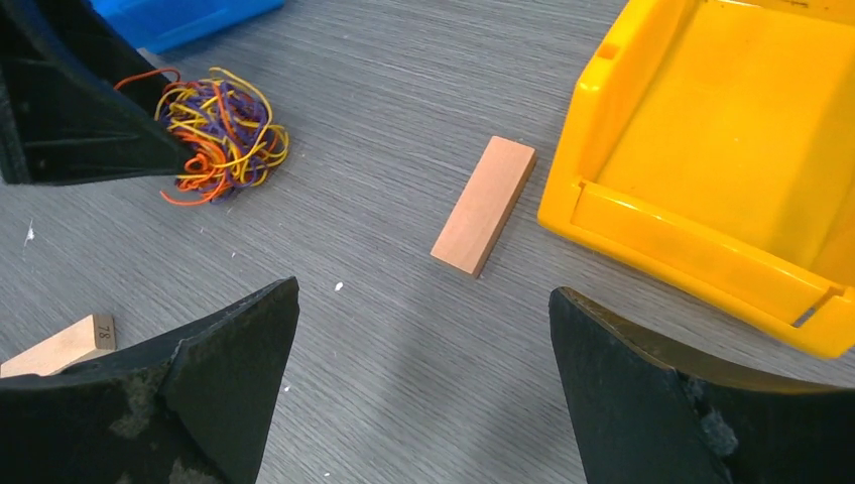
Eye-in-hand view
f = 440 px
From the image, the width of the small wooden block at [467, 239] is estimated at 2.7 centimeters.
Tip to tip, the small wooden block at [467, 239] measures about 7.4 centimeters.
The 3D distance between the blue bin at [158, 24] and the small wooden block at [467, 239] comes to 29.0 centimeters.
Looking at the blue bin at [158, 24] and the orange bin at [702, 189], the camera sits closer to the orange bin.
